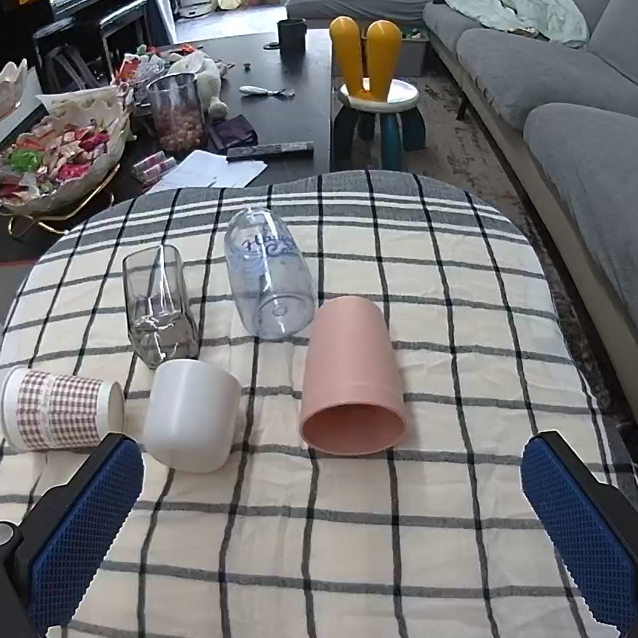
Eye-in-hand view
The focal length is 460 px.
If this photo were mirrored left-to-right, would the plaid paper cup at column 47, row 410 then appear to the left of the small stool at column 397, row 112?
no

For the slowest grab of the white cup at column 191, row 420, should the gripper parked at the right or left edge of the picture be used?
right

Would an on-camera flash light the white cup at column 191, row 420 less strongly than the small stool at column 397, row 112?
no

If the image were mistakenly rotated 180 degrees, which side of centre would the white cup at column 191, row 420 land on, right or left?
right

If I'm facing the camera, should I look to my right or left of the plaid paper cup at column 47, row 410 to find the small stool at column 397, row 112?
left

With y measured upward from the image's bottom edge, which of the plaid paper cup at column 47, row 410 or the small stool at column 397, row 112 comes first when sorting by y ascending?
the plaid paper cup

